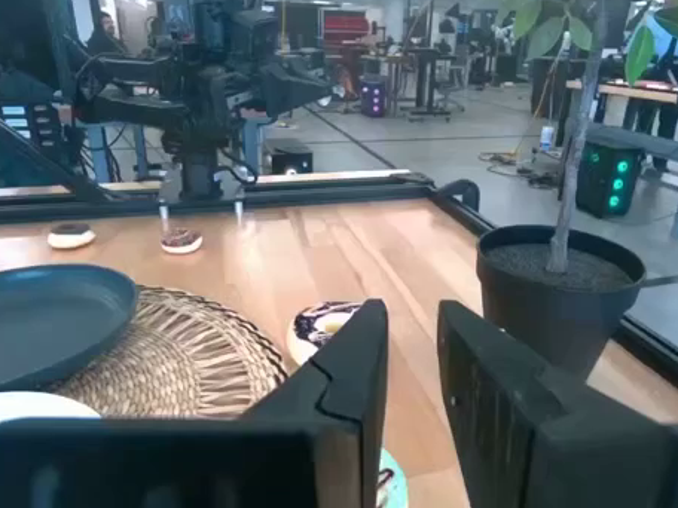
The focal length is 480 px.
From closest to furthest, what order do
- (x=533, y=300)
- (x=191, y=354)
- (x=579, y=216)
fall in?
(x=533, y=300) → (x=191, y=354) → (x=579, y=216)

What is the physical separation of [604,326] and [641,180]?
3.397 m

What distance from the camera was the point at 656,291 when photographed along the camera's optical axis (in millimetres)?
1984

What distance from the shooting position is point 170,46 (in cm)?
63.1

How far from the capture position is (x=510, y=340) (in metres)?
0.084

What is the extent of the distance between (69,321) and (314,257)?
0.860 ft

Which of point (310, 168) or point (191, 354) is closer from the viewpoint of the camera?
point (191, 354)

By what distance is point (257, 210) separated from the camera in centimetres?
74.1

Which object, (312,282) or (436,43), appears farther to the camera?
(436,43)

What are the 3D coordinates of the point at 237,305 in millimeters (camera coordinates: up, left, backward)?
(-50, 99, -475)

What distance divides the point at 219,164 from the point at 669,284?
6.904 feet

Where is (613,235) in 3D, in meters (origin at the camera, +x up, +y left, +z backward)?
(0.101, -1.493, -2.544)

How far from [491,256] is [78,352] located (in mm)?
317

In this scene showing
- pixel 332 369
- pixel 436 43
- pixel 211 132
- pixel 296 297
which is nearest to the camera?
pixel 332 369

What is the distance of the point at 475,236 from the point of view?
646 mm

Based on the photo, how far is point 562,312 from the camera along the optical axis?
0.320 meters

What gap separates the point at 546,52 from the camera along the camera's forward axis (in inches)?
13.38

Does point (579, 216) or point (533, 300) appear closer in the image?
point (533, 300)

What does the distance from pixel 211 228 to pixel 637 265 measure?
0.511 meters

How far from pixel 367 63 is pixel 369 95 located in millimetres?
270

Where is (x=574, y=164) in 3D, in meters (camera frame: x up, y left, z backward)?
(0.065, -0.170, -0.339)

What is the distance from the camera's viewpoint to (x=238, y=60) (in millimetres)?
592

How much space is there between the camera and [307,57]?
0.630 metres
